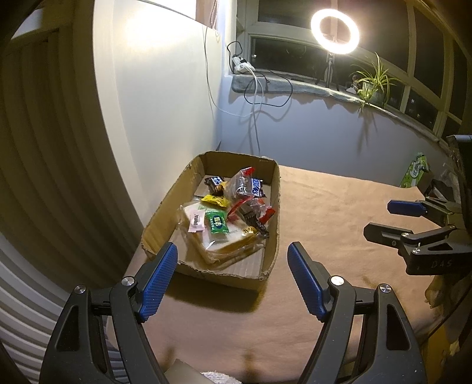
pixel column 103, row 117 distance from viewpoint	6.1 inches
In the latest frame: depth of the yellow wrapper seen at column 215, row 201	11.3 inches
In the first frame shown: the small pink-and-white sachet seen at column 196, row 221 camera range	9.6 inches
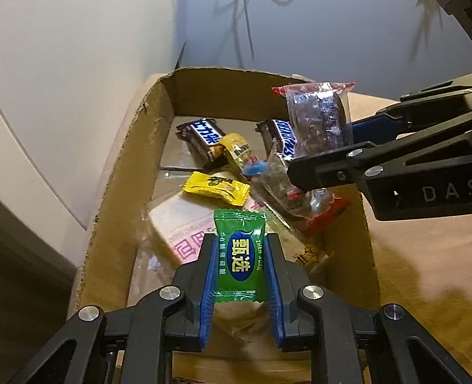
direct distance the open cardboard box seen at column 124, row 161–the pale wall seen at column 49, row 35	4.4 inches
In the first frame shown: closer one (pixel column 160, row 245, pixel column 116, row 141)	pixel column 116, row 141
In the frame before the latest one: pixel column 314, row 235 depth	11.5 inches
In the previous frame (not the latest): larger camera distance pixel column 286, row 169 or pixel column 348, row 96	pixel column 348, row 96
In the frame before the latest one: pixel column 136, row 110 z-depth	8.8 inches
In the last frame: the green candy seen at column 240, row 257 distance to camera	4.5 inches
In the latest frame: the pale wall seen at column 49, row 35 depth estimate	5.1 inches
